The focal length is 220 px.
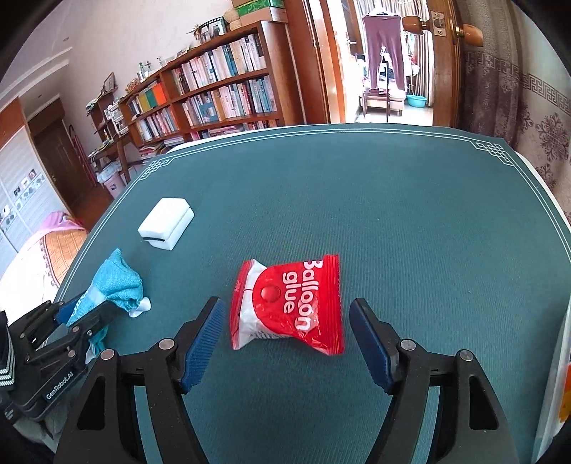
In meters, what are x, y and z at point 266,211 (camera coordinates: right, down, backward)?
(-0.019, -0.030, -0.212)

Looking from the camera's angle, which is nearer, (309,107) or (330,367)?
(330,367)

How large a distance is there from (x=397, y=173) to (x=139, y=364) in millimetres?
264

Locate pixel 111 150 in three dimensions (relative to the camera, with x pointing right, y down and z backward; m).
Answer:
(-1.706, -0.897, -1.499)

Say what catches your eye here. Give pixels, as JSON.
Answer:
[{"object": "clear plastic tub", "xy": [556, 357]}]

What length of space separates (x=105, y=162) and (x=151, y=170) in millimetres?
2971

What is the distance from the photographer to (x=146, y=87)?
3.776ft

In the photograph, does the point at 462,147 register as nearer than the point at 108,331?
No

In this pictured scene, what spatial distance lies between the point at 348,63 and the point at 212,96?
6.015ft

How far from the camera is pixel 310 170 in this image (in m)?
0.243

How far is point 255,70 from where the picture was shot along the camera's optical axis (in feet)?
2.775

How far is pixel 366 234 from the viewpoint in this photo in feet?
0.556

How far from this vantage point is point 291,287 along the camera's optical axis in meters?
0.127

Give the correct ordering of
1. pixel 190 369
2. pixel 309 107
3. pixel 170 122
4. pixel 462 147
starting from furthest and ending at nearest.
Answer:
pixel 170 122
pixel 309 107
pixel 462 147
pixel 190 369

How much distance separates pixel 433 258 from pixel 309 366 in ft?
0.390

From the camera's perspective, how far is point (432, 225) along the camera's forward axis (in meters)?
0.160

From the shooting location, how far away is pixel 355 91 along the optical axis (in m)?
2.173

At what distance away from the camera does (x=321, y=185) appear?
22.1 centimetres
